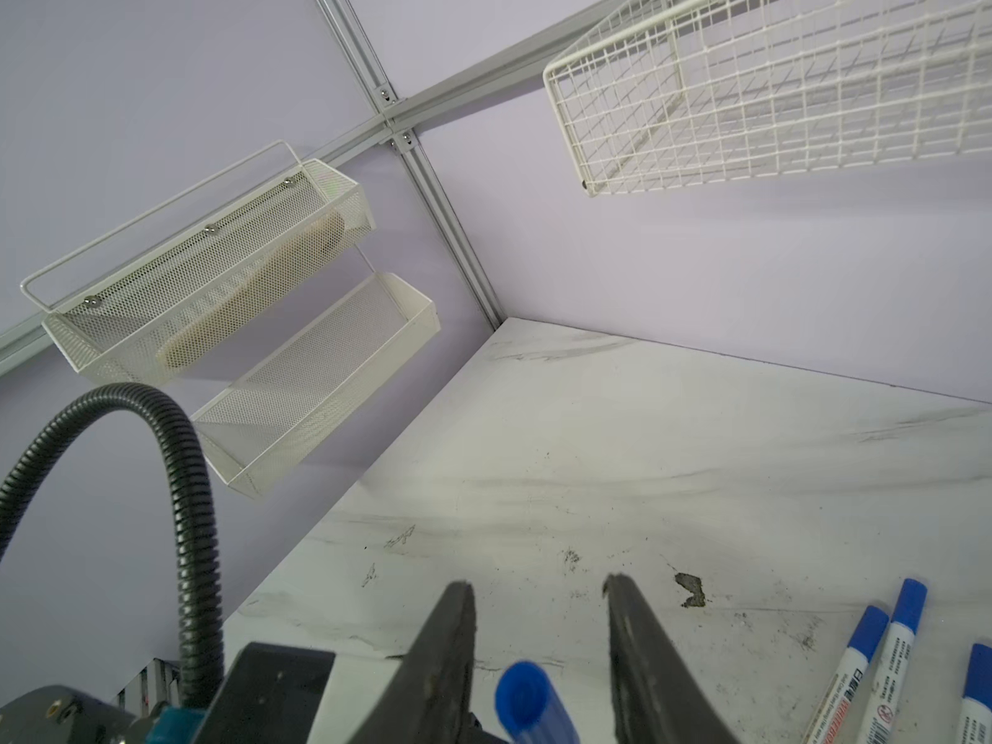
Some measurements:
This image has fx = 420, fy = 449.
If I want the fingers aimed exactly at the smooth blue cap at pixel (982, 680), how do I shift them without going forward, in m? Format: JSON Positive means right and down. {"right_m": 0.284, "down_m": 0.199}
what's the in-plane offset to the blue pen cap at pixel (870, 628) from the tool tip's line
Use m. Format: JSON Use signs: + is right and down. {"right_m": 0.245, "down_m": 0.210}
Depth to the blue pen cap at pixel (870, 628), please. Use m. Format: JSON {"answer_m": 0.300}
Depth estimate for the smooth blue cap at pixel (982, 680), please. Use m. Format: JSON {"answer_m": 0.262}
